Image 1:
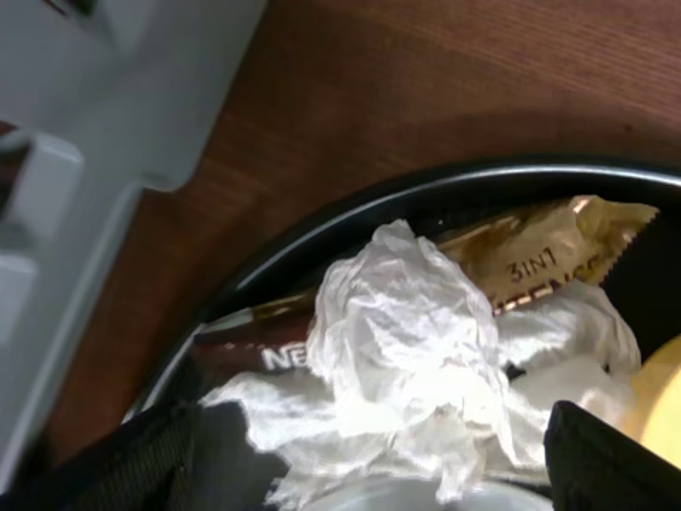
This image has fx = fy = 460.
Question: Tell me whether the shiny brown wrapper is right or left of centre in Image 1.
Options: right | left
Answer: right

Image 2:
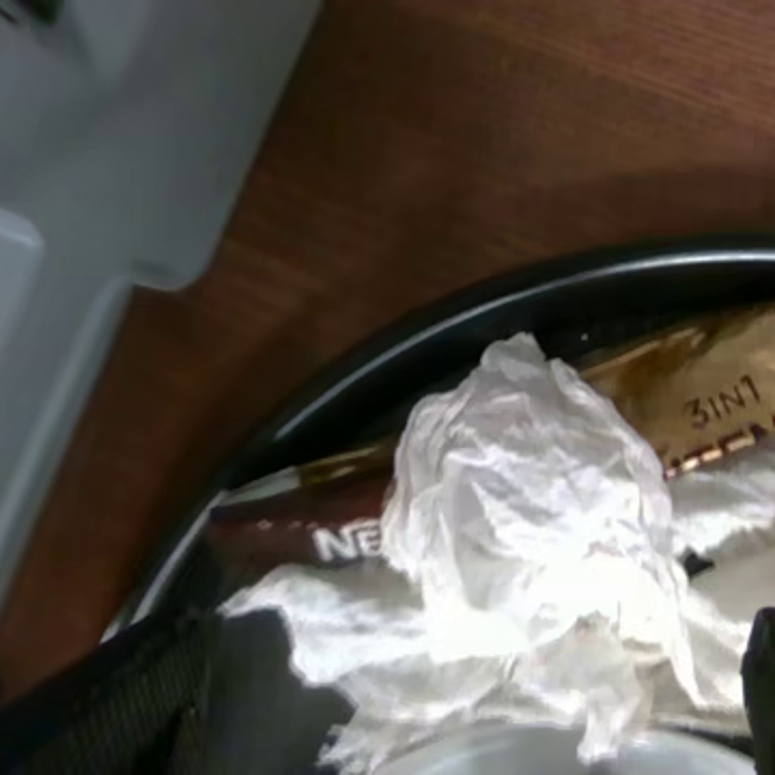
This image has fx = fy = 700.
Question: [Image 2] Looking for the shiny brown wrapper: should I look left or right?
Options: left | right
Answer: right

